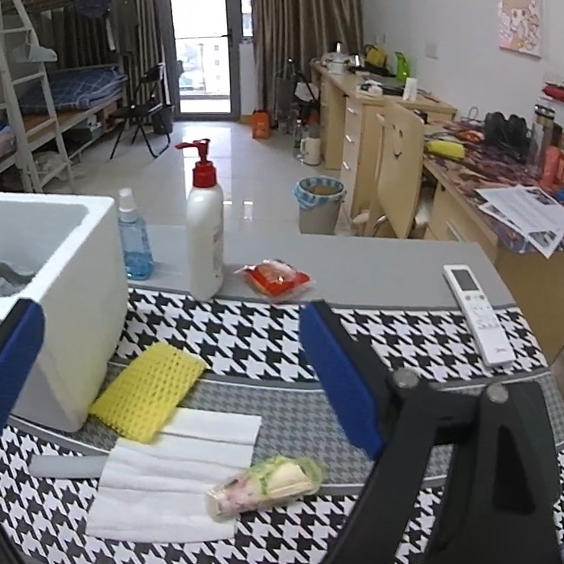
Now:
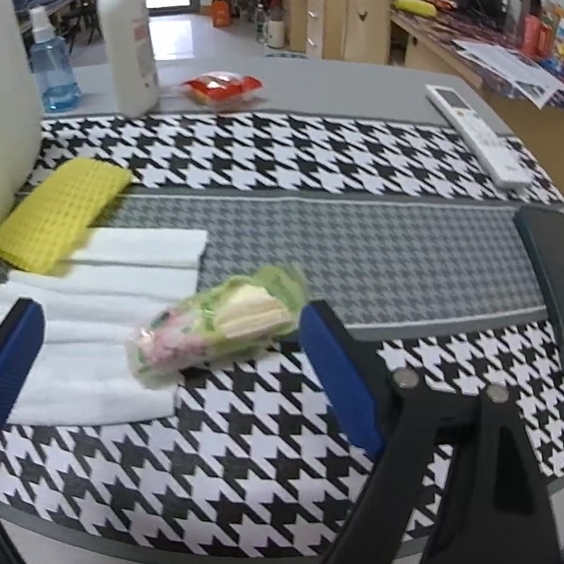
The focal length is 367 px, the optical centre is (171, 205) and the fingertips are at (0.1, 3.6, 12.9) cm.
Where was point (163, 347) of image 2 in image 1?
[234, 503]
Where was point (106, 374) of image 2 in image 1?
[189, 512]
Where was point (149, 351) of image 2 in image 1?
[225, 504]
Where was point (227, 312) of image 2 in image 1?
[274, 483]
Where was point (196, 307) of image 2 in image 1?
[257, 479]
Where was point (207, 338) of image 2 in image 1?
[261, 498]
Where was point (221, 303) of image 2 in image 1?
[272, 477]
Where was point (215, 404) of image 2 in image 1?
[259, 531]
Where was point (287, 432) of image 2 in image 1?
[302, 548]
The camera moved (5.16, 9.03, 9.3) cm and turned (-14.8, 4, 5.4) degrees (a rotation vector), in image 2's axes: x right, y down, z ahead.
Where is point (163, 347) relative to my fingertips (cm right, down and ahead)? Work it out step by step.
Same point in image 1: (234, 503)
Lens distortion: too large to triangulate
Depth ≈ 15.5 cm
Right of the camera ≈ -0.4 cm
Down from the camera ≈ 6.3 cm
Offset = (right, down, depth) − fingertips = (-0.4, 6.3, 15.5) − (0.1, 3.6, 12.9) = (-0.5, 2.7, 2.6) cm
Between the fingers? no
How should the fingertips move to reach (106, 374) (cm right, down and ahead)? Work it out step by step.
Same point in image 1: (189, 512)
Lens distortion: too large to triangulate
Depth ≈ 17.7 cm
Right of the camera ≈ -3.5 cm
Down from the camera ≈ 9.0 cm
Offset = (right, down, depth) − fingertips = (-3.5, 9.0, 17.7) − (0.1, 3.6, 12.9) = (-3.6, 5.4, 4.8) cm
Between the fingers? no
